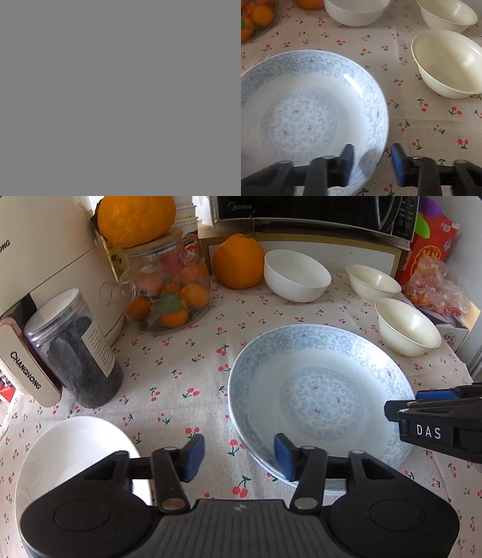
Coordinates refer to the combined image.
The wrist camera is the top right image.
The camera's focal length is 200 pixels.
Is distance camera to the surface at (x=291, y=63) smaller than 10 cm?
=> no
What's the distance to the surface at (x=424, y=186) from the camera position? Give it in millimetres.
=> approximately 66 mm
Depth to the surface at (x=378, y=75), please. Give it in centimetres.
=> approximately 25.5 cm
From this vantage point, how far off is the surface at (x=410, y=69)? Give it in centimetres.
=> approximately 26.1 cm
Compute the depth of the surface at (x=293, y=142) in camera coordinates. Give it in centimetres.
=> approximately 18.7 cm
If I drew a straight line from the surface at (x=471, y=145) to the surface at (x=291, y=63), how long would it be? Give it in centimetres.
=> approximately 22.9 cm
